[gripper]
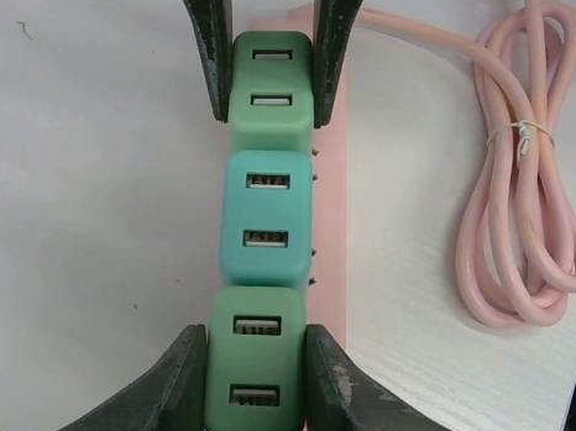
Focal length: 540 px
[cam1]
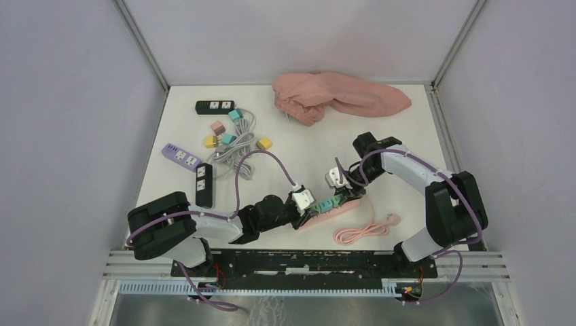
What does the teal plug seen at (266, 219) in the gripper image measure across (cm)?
2.4 centimeters
